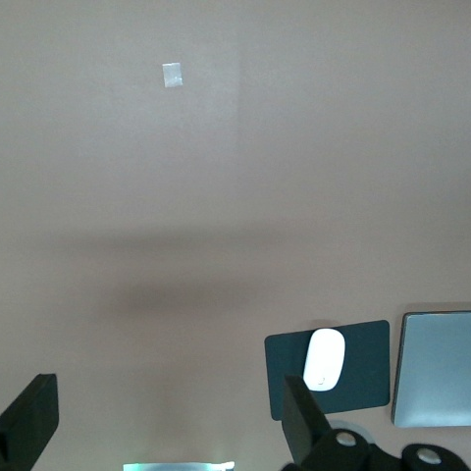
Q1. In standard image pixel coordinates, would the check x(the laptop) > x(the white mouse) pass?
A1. yes

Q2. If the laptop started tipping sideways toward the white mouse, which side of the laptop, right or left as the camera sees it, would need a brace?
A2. left

